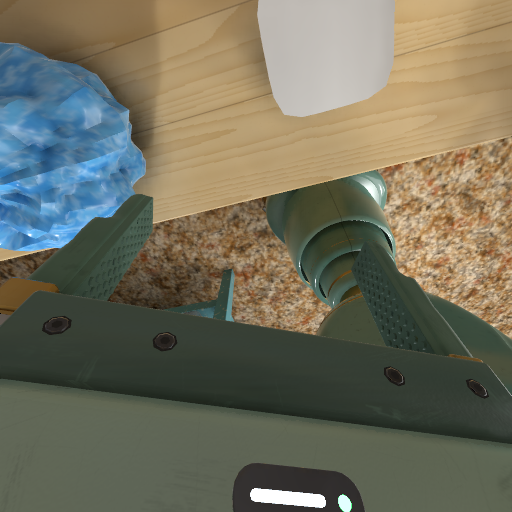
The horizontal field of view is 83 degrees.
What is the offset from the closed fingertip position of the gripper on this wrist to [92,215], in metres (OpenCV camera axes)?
(-0.187, -0.035, 0.171)

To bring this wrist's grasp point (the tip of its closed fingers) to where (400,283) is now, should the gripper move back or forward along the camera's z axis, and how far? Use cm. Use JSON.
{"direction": "back", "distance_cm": 3.0}

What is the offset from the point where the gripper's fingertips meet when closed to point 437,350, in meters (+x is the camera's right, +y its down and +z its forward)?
(0.057, 0.042, -0.059)

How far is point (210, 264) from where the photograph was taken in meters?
1.568

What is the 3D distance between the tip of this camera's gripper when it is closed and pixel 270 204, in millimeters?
967

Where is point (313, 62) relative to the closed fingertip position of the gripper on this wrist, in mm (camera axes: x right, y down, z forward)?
(47, -155, 92)

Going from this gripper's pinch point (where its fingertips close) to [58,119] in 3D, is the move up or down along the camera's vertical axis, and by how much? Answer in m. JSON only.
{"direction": "up", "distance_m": 0.123}

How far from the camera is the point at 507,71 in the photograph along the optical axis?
1.148 ft

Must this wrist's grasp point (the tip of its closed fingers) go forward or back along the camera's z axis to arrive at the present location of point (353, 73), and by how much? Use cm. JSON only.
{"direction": "forward", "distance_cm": 9.7}

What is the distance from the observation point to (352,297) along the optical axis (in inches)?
23.17

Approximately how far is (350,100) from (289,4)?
0.089m

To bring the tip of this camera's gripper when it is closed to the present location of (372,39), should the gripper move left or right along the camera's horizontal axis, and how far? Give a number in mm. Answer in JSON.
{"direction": "right", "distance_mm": 94}

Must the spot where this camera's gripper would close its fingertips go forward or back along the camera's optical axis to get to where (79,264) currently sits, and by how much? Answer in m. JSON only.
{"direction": "back", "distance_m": 0.064}

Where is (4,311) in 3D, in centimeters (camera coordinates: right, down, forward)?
(-5.9, 1.3, 6.7)

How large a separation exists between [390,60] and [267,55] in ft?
0.345

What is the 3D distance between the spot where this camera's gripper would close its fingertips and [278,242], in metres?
1.341

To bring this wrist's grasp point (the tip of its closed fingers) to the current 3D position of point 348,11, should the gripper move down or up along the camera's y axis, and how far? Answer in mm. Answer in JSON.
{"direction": "up", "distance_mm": 182}

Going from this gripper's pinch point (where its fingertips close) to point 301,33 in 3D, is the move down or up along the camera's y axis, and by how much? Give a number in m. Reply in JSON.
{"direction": "up", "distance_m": 0.171}

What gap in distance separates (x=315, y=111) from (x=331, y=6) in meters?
0.074

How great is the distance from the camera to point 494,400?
6.4 centimetres
